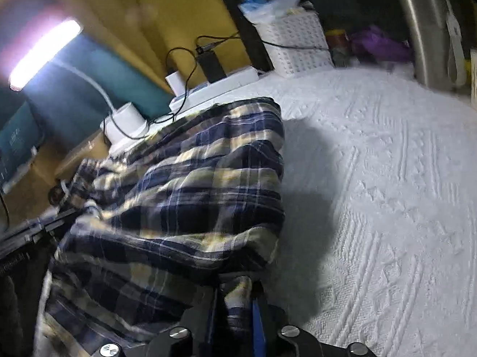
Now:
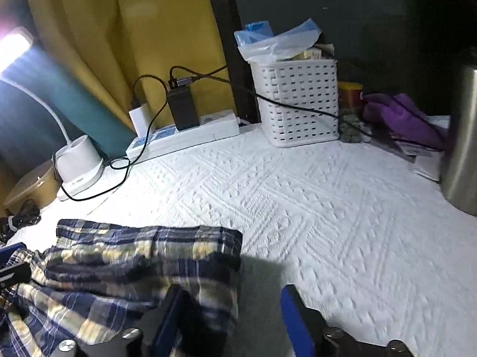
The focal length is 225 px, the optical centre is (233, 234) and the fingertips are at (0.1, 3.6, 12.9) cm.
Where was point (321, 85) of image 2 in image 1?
[310, 30]
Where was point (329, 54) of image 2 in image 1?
[310, 9]
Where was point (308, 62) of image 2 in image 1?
[297, 16]
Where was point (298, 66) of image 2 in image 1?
[291, 20]
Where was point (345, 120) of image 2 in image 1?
[335, 52]
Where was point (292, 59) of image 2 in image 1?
[285, 16]
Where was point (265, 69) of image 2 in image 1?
[268, 26]
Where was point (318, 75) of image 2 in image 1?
[307, 24]
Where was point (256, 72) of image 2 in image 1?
[262, 29]
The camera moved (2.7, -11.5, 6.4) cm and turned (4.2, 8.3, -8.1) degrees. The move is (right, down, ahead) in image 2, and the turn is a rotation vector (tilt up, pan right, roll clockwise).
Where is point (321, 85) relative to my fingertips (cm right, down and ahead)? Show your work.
Match in image 1: (310, 30)
Lens distortion: too large to triangulate
Estimated depth ~ 20.6 cm
Right of the camera ~ 10.3 cm
Down from the camera ~ -17.6 cm
From the fingertips = (right, down, depth) - fingertips = (10.3, -17.6, 20.6) - (0.1, 3.6, 12.9) = (10.2, -21.2, 7.7) cm
Between the fingers? no
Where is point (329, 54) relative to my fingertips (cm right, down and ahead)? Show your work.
Match in image 1: (310, 9)
Lens distortion: too large to triangulate
Estimated depth ~ 17.6 cm
Right of the camera ~ 10.9 cm
Down from the camera ~ -20.6 cm
From the fingertips = (right, down, depth) - fingertips = (10.9, -20.6, 17.6) - (0.1, 3.6, 12.9) = (10.8, -24.2, 4.7) cm
Between the fingers? no
